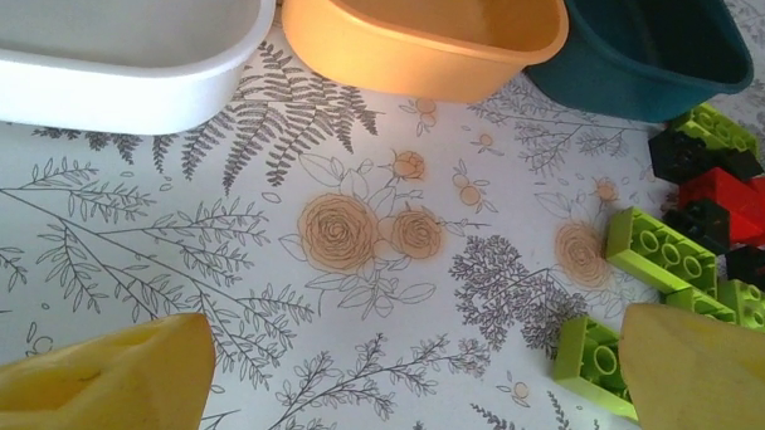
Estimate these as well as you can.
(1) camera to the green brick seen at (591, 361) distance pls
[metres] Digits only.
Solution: 0.233
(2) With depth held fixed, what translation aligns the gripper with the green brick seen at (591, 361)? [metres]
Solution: right 0.086 / down 0.119
